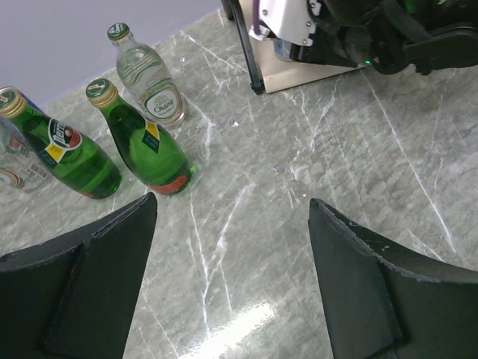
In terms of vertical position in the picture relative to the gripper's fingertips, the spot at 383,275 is further down.
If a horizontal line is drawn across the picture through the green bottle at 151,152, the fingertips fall below it.
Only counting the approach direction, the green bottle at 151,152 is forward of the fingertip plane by 162 mm.
